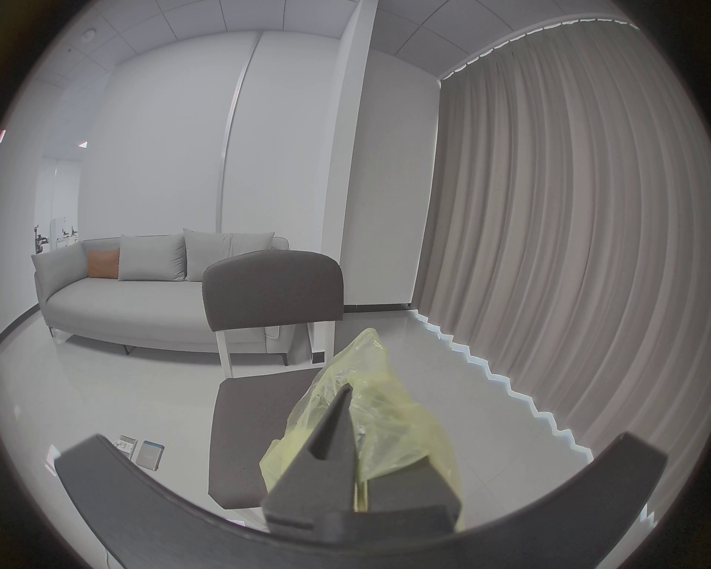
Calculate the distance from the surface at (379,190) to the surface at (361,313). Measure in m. 1.30 m.
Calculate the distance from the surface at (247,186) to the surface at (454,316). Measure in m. 2.17 m.
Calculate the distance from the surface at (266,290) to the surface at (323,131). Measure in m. 1.54 m.
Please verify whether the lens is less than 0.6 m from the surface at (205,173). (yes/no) No.
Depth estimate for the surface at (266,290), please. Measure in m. 0.48 m.
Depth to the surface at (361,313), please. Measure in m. 2.09 m.
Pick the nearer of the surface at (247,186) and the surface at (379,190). The surface at (247,186).
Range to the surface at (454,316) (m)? 1.66 m.
